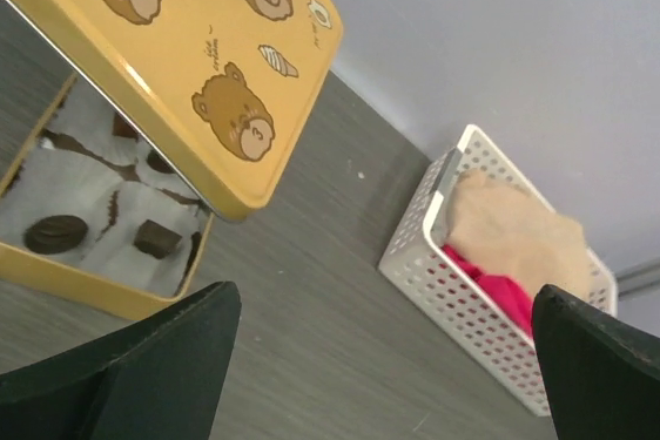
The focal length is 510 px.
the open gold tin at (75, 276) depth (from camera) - 29.6cm.
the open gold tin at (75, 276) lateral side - Left.
